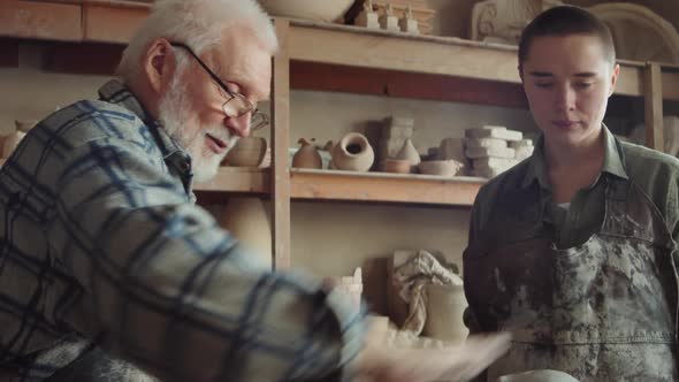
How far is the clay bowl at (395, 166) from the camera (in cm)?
309.0
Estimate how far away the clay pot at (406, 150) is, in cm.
318.6
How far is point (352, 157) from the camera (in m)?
3.061
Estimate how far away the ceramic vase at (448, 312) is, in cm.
310.4
